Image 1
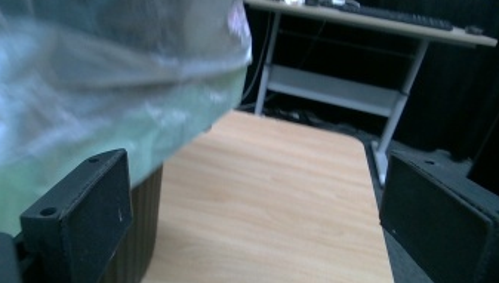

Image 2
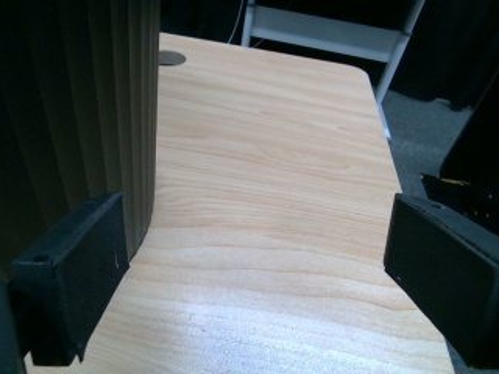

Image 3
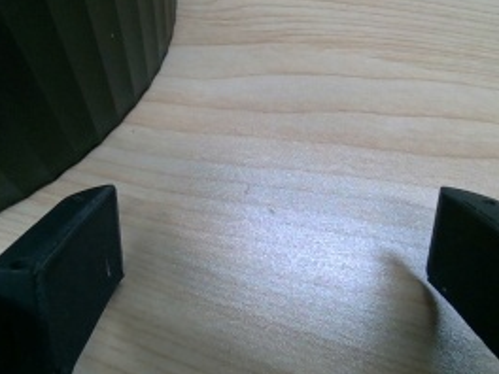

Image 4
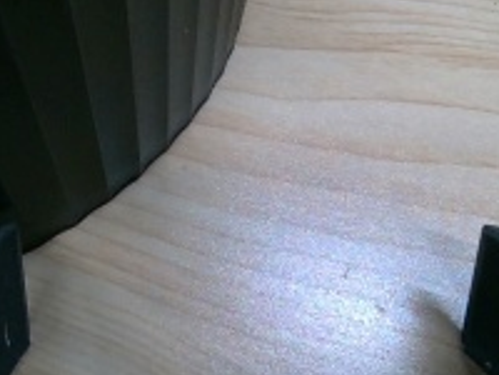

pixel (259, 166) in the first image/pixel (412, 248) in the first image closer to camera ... pixel (412, 248) in the first image
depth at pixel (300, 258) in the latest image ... 10.8 centimeters
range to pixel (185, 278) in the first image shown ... 24.2 centimeters
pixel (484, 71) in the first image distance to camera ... 180.8 centimeters
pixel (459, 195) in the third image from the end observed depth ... 126.4 centimeters
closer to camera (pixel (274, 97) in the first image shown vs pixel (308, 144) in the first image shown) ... pixel (308, 144) in the first image shown
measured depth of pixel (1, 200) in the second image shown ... 9.3 centimeters
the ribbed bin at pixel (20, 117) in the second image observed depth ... 8.6 centimeters
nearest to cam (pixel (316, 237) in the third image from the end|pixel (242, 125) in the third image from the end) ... pixel (316, 237) in the third image from the end
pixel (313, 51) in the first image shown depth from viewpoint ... 189.7 centimeters
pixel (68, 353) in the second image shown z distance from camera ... 6.2 centimeters
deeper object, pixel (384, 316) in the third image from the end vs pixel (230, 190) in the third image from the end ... pixel (230, 190) in the third image from the end
